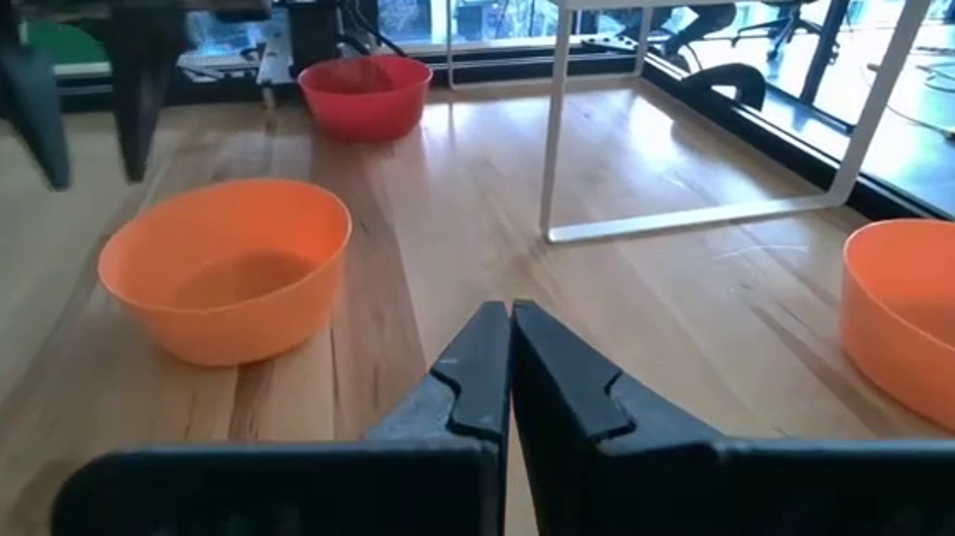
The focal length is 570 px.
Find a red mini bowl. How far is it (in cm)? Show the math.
Pixel: (390, 98)
Edges: (306, 98), (425, 98)
Span in the image = 425 - 306 = 119 px
True span: about 10.0 cm
Depth = focal length * true span / span in the image = 570 * 10.0 / 119 = 47.9 cm
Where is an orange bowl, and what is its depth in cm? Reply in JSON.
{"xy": [222, 263], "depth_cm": 32.8}
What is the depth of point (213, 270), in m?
0.32
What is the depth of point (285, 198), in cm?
32.7
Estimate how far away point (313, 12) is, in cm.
56.4
